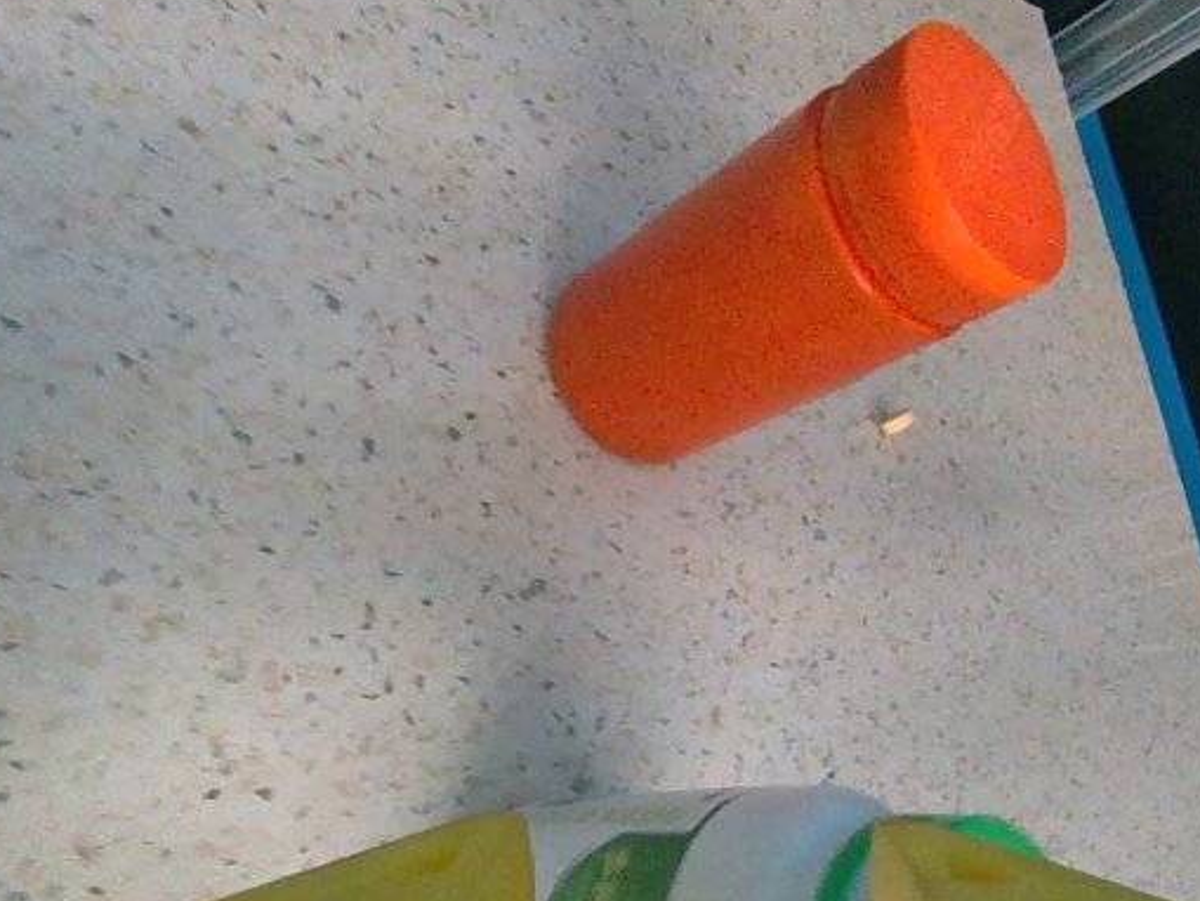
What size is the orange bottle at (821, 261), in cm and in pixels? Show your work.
Real span ≈ 11.5 cm
Opposite edges: (583, 423), (1032, 120)
Span in the image = √((1032 - 583)² + (423 - 120)²) = 542 px
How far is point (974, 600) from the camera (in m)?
0.320
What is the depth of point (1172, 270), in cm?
52.6
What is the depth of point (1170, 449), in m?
0.473
